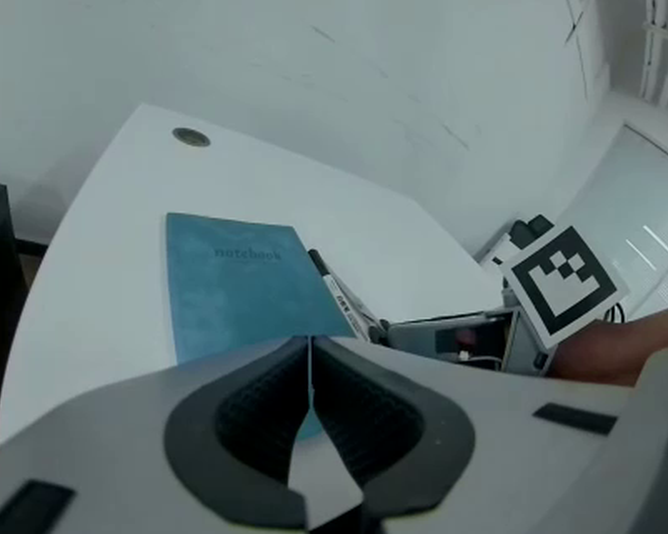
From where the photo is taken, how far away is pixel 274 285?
22.6 centimetres

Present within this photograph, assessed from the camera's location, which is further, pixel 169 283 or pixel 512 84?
pixel 512 84

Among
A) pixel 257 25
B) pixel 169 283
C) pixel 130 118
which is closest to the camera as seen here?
pixel 169 283

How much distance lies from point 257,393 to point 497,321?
173mm

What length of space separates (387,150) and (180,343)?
0.987 m

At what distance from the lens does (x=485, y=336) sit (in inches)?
7.14

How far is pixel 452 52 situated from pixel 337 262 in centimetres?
96.9

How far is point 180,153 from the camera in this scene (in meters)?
0.299

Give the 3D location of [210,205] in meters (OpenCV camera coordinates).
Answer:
(-0.145, -0.069, 0.267)

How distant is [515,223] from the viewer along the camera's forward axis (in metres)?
2.026

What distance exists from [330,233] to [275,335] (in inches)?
8.54

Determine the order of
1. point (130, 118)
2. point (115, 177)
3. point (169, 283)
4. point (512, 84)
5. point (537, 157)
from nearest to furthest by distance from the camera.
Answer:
point (169, 283), point (115, 177), point (130, 118), point (512, 84), point (537, 157)

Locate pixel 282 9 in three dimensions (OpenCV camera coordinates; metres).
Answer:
(-0.117, -0.654, 0.424)

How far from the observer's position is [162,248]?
191 mm

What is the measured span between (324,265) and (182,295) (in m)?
0.158

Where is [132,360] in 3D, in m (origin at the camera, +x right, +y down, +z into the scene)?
(-0.120, 0.063, 0.127)

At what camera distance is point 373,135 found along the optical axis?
0.851 m

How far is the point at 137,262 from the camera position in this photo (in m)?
0.169

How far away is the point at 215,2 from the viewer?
351mm

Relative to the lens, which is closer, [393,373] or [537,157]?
[393,373]

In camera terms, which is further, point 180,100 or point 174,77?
point 180,100

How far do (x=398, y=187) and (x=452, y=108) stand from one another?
16.62 inches

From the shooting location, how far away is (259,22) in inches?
16.95
